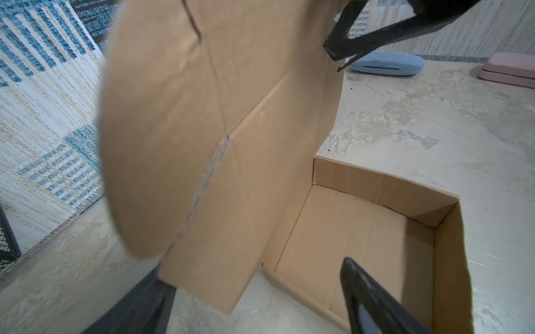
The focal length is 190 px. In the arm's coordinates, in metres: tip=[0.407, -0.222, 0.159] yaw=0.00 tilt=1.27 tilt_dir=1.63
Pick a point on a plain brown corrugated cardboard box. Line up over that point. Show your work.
Plain brown corrugated cardboard box: pixel (221, 82)
Going straight down, the gripper lands at: (281, 317)
Offset right in the picture ≈ 0.003 m
Offset up in the picture ≈ 0.034 m
Picture right, in the arm's axes = (cos(yaw), sin(yaw)) = (cos(0.00), sin(0.00)) = (1.000, 0.000)
Picture up, in the arm's axes = (-sin(yaw), cos(yaw)) = (0.000, 1.000)
Move = offset right × picture right + offset up × picture up = 0.003 × (1.000, 0.000) + 0.034 × (0.000, 1.000) = (0.003, 0.034) m
New position = tip + move = (0.407, -0.222) + (0.003, 0.034) = (0.410, -0.188) m
Length of the move = √(0.003² + 0.034²) = 0.034 m
Lined up already (within 0.02 m)? 0.034 ≥ 0.02, so no
